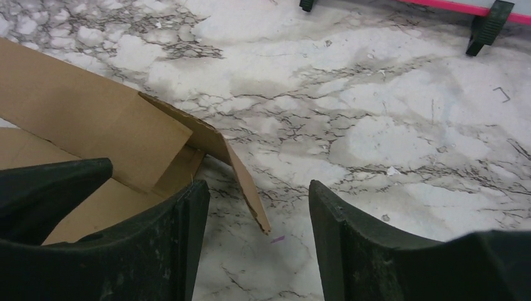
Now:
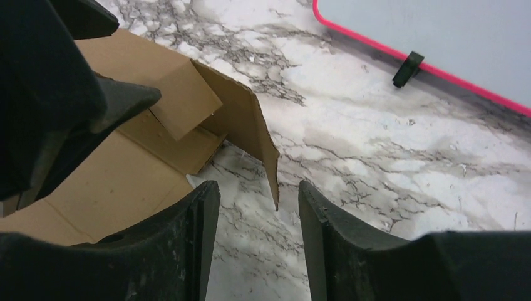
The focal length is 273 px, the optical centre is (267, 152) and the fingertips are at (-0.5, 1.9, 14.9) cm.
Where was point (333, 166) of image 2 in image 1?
[265, 109]
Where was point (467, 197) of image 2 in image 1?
[389, 99]
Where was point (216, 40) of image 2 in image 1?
[115, 15]
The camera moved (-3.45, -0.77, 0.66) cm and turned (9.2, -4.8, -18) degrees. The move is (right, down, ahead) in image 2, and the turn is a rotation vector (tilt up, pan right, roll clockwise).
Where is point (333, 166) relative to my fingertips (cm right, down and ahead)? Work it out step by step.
Same point in image 1: (265, 109)
Lens distortion: small
Corrected for the turn = (265, 109) rotated by (-9.2, 4.8, 18) degrees = (294, 157)
Shift in x = 294 - 333 = -39 px
Pixels from centre = 294 - 267 = 27 px
Depth = (focal length · move right - pixels from centre · move ahead) / shift = (273 · (-3.45) - 27 · 0.66) / (-39) = (-941.85 - 17.82) / (-39) = -959.67 / (-39) = 24.6 cm
Right of the camera = (x - centre x) · depth / focal length = (333 - 267) · 24.6 / 273 = 5.9 cm
Down from the camera = (y - centre y) · depth / focal length = (166 - 152) · 24.6 / 273 = 1.3 cm
From the fingertips = (right, down, depth) - fingertips = (5.9, 1.3, 24.6) - (-0.5, 1.9, 14.9) = (6.4, -0.6, 9.7) cm
Between the fingers? no
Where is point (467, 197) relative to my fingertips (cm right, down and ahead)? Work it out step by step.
Same point in image 1: (389, 99)
Lens distortion: small
Corrected for the turn = (389, 99) rotated by (-9.2, 4.8, 18) degrees = (420, 187)
Shift in x = 420 - 467 = -47 px
Pixels from centre = 420 - 267 = 153 px
Depth = (focal length · move right - pixels from centre · move ahead) / shift = (273 · (-3.45) - 153 · 0.66) / (-47) = (-941.85 - 100.98) / (-47) = -1042.83 / (-47) = 22.2 cm
Right of the camera ≈ 16.6 cm
Down from the camera ≈ 3.7 cm
From the fingertips = (right, down, depth) - fingertips = (16.6, 3.7, 22.2) - (-0.5, 1.9, 14.9) = (17.1, 1.8, 7.3) cm
Between the fingers? no
